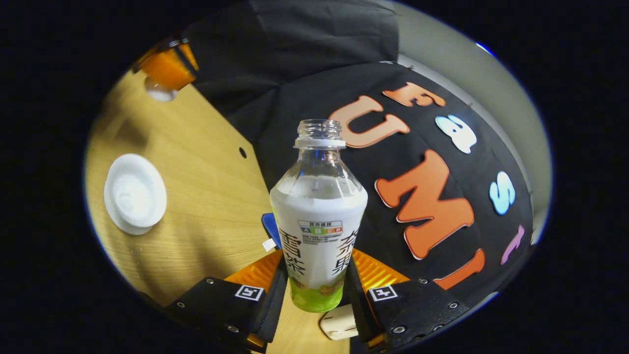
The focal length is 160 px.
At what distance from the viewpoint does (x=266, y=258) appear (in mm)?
111

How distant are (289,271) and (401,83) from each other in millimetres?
1075

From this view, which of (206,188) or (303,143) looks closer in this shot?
(303,143)

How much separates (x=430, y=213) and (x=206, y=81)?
1.246m

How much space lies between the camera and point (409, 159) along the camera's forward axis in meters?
0.474

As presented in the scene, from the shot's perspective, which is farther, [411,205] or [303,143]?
[411,205]

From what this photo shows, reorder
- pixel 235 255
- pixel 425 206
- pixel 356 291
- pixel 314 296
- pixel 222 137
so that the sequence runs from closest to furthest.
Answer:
pixel 356 291, pixel 314 296, pixel 235 255, pixel 425 206, pixel 222 137

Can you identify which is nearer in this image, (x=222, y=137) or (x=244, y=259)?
(x=244, y=259)

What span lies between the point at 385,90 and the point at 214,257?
38.98 inches

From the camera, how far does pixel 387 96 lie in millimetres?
620

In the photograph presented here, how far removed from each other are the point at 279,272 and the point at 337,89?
83.4cm

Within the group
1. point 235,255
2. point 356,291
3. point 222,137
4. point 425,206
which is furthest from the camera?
point 222,137

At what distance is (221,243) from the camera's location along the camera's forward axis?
0.250 metres

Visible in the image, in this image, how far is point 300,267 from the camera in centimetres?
8.7

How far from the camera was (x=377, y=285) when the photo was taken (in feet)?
0.230

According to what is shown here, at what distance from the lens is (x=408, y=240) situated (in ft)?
1.262

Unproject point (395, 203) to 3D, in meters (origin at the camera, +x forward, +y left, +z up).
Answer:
(0.436, -0.241, -0.077)

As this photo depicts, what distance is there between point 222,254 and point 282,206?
0.267m

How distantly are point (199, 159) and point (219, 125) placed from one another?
0.933 ft

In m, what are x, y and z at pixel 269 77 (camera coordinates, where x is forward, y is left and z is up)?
(0.642, 0.248, 0.622)

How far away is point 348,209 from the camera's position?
71mm

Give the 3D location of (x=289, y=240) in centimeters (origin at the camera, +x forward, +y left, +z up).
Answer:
(8.0, 1.5, -3.7)

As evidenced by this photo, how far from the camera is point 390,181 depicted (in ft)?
1.527
